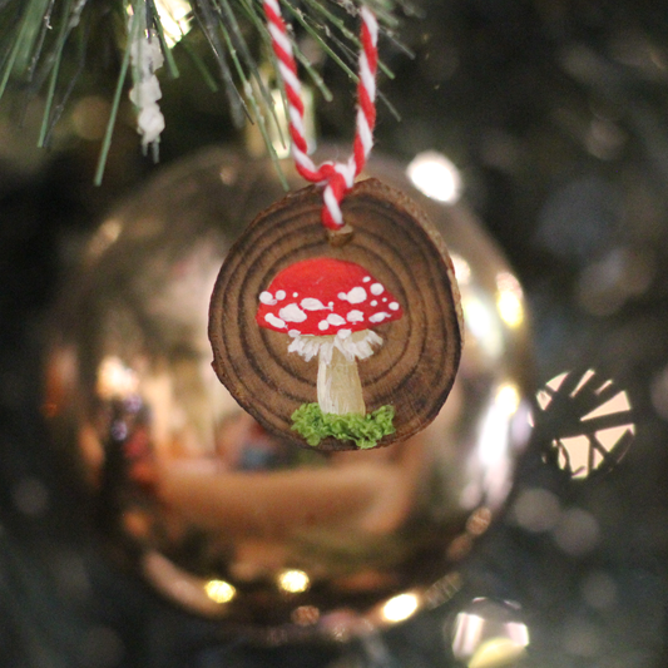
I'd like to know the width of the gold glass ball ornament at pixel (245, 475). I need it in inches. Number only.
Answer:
3.3
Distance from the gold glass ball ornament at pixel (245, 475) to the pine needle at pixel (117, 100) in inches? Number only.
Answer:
2.8
